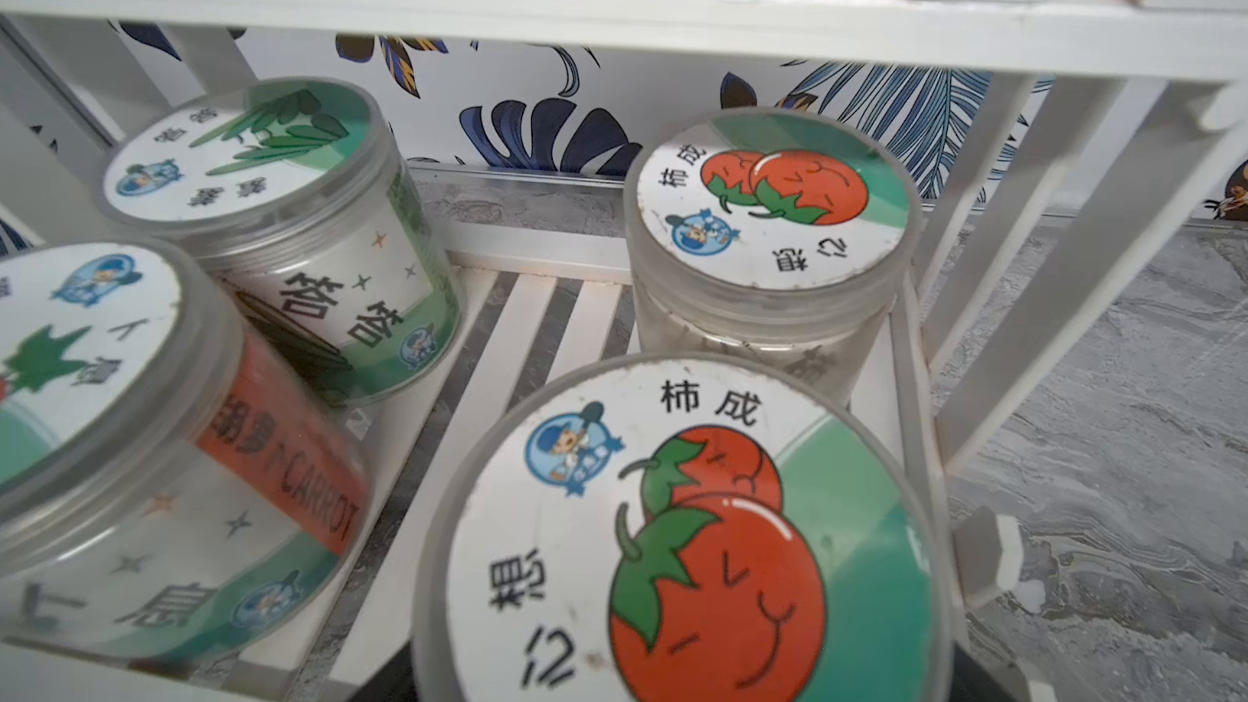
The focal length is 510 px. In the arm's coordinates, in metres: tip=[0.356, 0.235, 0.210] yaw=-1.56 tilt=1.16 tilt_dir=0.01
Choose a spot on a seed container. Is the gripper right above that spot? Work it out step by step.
Seed container: pixel (690, 598)
Spot straight below the gripper: (687, 650)
Offset right in the picture: about 0.000 m
Offset up in the picture: about -0.003 m
Picture right, in the arm's axes = (cos(yaw), sin(yaw)) = (cos(-1.56), sin(-1.56)) = (0.011, -1.000)
Picture up, in the arm's axes = (-sin(yaw), cos(yaw)) = (1.000, 0.011)
Move = offset right * picture right + offset up * picture up = 0.000 * (0.011, -1.000) + (-0.003) * (1.000, 0.011) = (-0.003, 0.000) m
Target = tip + move = (0.356, 0.235) + (-0.003, 0.000) = (0.353, 0.235) m
Length of the move = sqrt((-0.003)^2 + 0.000^2) = 0.003 m
Lined up (within 0.02 m)? 0.003 < 0.02, so yes
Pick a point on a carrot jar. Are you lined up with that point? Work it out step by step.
Carrot jar: pixel (131, 464)
Spot straight below the gripper: (687, 650)
Offset right in the picture: about -0.120 m
Offset up in the picture: about 0.030 m
Picture right, in the arm's axes = (cos(yaw), sin(yaw)) = (cos(-1.56), sin(-1.56)) = (0.011, -1.000)
Picture up, in the arm's axes = (-sin(yaw), cos(yaw)) = (1.000, 0.011)
Move = offset right * picture right + offset up * picture up = -0.120 * (0.011, -1.000) + 0.030 * (1.000, 0.011) = (0.029, 0.120) m
Target = tip + move = (0.356, 0.235) + (0.029, 0.120) = (0.385, 0.355) m
Length of the move = sqrt(0.029^2 + 0.120^2) = 0.123 m
Lined up (within 0.02 m)? 0.123 >= 0.02, so no
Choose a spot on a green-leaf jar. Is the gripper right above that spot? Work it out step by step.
Green-leaf jar: pixel (284, 226)
Spot straight below the gripper: (687, 650)
Offset right in the picture: about -0.119 m
Offset up in the picture: about 0.100 m
Picture right, in the arm's axes = (cos(yaw), sin(yaw)) = (cos(-1.56), sin(-1.56)) = (0.011, -1.000)
Picture up, in the arm's axes = (-sin(yaw), cos(yaw)) = (1.000, 0.011)
Move = offset right * picture right + offset up * picture up = -0.119 * (0.011, -1.000) + 0.100 * (1.000, 0.011) = (0.099, 0.120) m
Target = tip + move = (0.356, 0.235) + (0.099, 0.120) = (0.455, 0.355) m
Length of the move = sqrt(0.099^2 + 0.120^2) = 0.156 m
Lined up (within 0.02 m)? 0.156 >= 0.02, so no
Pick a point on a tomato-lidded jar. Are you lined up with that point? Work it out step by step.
Tomato-lidded jar: pixel (766, 226)
Spot straight below the gripper: (687, 650)
Offset right in the picture: about 0.020 m
Offset up in the picture: about 0.088 m
Picture right, in the arm's axes = (cos(yaw), sin(yaw)) = (cos(-1.56), sin(-1.56)) = (0.011, -1.000)
Picture up, in the arm's axes = (-sin(yaw), cos(yaw)) = (1.000, 0.011)
Move = offset right * picture right + offset up * picture up = 0.020 * (0.011, -1.000) + 0.088 * (1.000, 0.011) = (0.088, -0.019) m
Target = tip + move = (0.356, 0.235) + (0.088, -0.019) = (0.444, 0.216) m
Length of the move = sqrt(0.088^2 + (-0.019)^2) = 0.090 m
Lined up (within 0.02 m)? 0.090 >= 0.02, so no
